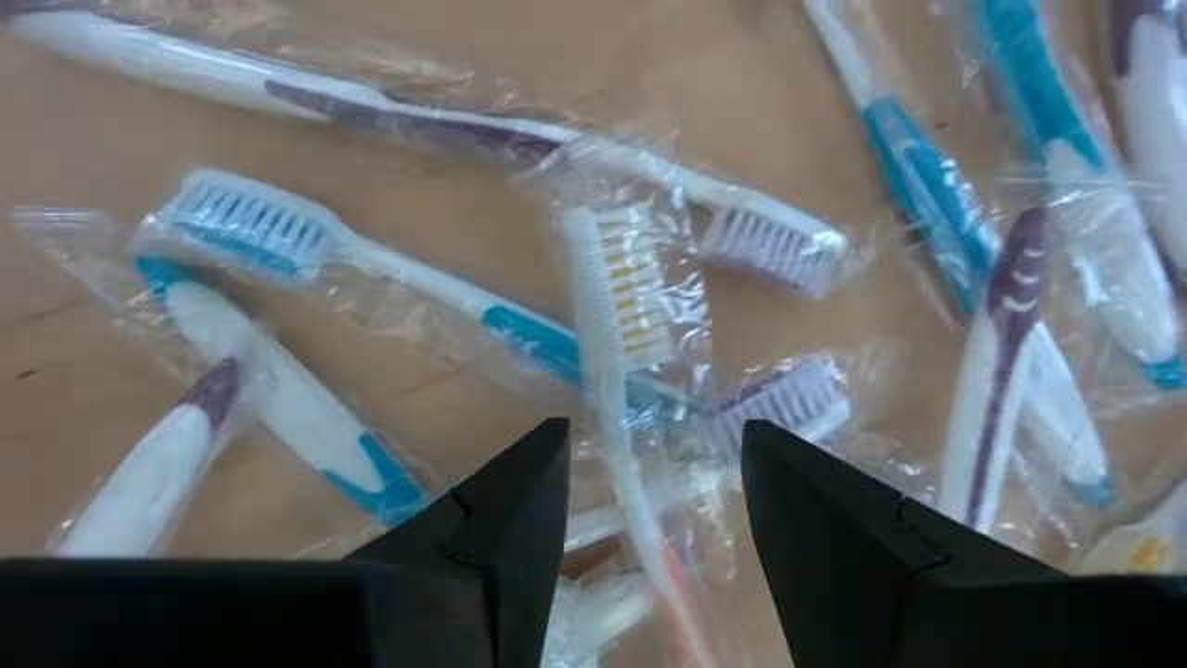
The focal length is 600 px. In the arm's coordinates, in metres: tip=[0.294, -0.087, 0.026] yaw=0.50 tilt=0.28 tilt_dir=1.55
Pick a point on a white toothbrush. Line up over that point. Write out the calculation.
White toothbrush: pixel (622, 372)
Spot straight below the gripper: (644, 433)
Error right in the picture ≈ -0.005 m
Error up in the picture ≈ 0.013 m
Picture right, in the arm's axes = (cos(yaw), sin(yaw)) = (cos(0.50), sin(0.50)) = (0.878, 0.479)
Picture up, in the arm's axes = (-sin(yaw), cos(yaw)) = (-0.479, 0.878)
Move = error right × picture right + error up × picture up = -0.005 × (0.878, 0.479) + 0.013 × (-0.479, 0.878) = (-0.011, 0.009) m
New position = tip + move = (0.294, -0.087) + (-0.011, 0.009) = (0.283, -0.078) m
Distance to move = √((-0.011)² + 0.009²) = 0.014 m
Already lined up (within 0.02 m)? 0.014 < 0.02, so yes
